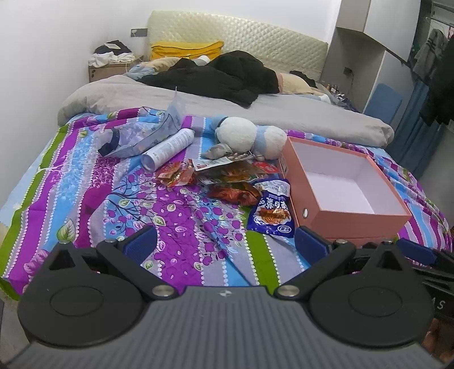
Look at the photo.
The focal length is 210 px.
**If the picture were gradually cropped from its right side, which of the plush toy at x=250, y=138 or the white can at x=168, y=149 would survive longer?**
the white can

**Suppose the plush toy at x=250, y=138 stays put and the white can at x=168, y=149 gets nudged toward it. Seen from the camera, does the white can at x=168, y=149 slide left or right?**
right

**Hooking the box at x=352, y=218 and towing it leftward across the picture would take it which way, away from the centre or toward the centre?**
toward the centre

